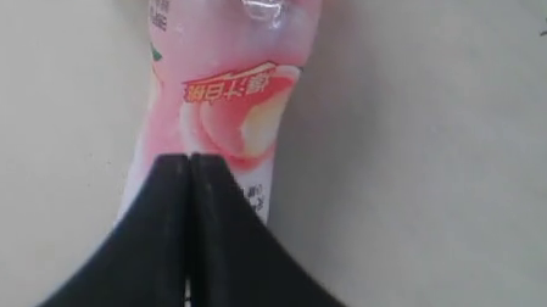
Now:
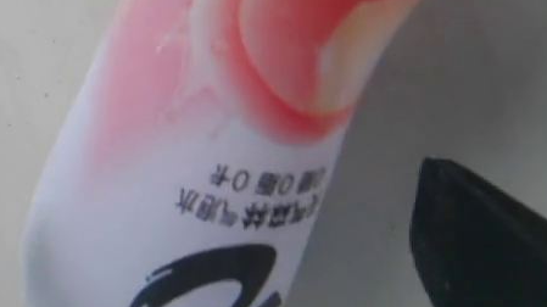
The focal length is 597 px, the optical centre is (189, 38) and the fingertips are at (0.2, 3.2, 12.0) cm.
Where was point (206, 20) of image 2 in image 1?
[186, 121]
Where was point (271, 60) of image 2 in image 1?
[218, 135]
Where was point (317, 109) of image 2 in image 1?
[246, 155]
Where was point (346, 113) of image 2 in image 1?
[266, 156]
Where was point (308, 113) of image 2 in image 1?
[242, 158]
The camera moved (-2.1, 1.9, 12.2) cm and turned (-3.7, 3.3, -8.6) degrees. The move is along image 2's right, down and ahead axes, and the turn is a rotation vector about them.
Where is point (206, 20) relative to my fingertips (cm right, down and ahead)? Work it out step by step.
Same point in image 1: (186, 121)
Lens distortion: small
Without the rotation = (186, 121) rotated by (3.7, -3.3, 8.6) degrees = (142, 78)
Disparity in x = 142 − 206 = -64 px
Pixels from centre = 142 − 189 = -47 px
Depth = (focal length × move right − pixels from centre × move ahead) / disparity = (597 × (-2.1) − (-47) × 12.2) / (-64) = (-1253.7 − (-573.4)) / (-64) = -680.3 / (-64) = 10.6 cm
Right of the camera = (x − centre x) × depth / focal length = (206 − 189) × 10.6 / 597 = 0.3 cm
Down from the camera = (y − centre y) × depth / focal length = (20 − 38) × 10.6 / 597 = -0.3 cm
Offset = (right, down, depth) − fingertips = (0.3, -0.3, 10.6) − (0.2, 3.2, 12.0) = (0.1, -3.5, -1.4) cm
If I closed now, would that point be between the fingertips? no
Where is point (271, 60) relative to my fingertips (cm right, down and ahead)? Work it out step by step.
Same point in image 1: (218, 135)
Lens distortion: small
Without the rotation = (218, 135) rotated by (3.7, -3.3, 8.6) degrees = (172, 97)
Disparity in x = 172 − 271 = -99 px
Pixels from centre = 172 − 189 = -17 px
Depth = (focal length × move right − pixels from centre × move ahead) / disparity = (597 × (-2.1) − (-17) × 12.2) / (-99) = (-1253.7 − (-207.4)) / (-99) = -1046.3 / (-99) = 10.6 cm
Right of the camera = (x − centre x) × depth / focal length = (271 − 189) × 10.6 / 597 = 1.5 cm
Down from the camera = (y − centre y) × depth / focal length = (60 − 38) × 10.6 / 597 = 0.4 cm
Offset = (right, down, depth) − fingertips = (1.5, 0.4, 10.6) − (0.2, 3.2, 12.0) = (1.3, -2.8, -1.4) cm
If I closed now, would that point be between the fingertips? no
